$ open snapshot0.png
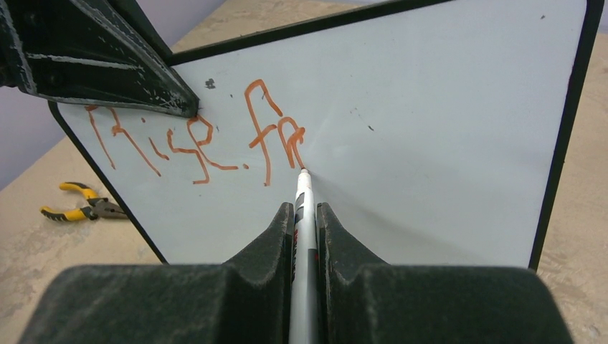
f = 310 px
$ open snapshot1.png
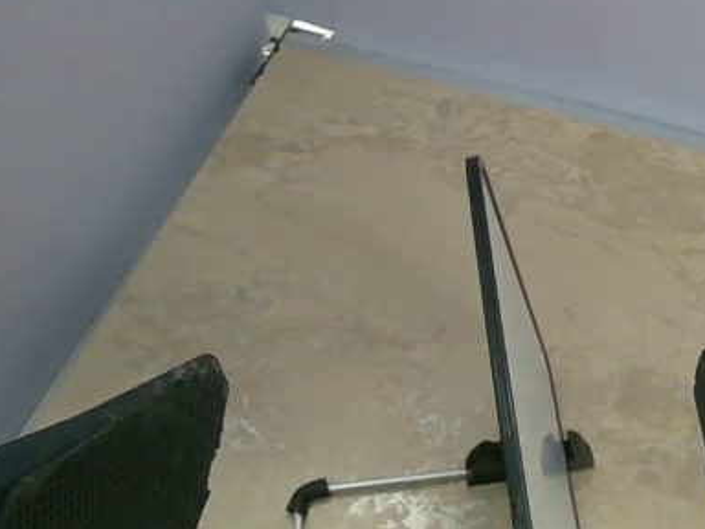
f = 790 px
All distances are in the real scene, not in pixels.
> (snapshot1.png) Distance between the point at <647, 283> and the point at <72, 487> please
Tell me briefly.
About 49.3 centimetres apart.
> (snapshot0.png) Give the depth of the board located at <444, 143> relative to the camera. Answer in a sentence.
The camera is 17.2 centimetres from the board located at <444, 143>.
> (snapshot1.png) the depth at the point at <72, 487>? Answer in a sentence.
I'd estimate 9.7 centimetres.
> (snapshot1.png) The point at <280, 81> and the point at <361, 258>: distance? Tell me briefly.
Best guess: 19.0 centimetres.
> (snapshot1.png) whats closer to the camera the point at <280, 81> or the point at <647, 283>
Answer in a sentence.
The point at <647, 283> is closest.
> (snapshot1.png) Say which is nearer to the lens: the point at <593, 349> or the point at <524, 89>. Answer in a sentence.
It looks like the point at <593, 349> is nearer.
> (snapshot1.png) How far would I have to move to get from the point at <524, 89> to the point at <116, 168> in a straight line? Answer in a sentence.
It comes to 32.4 centimetres.
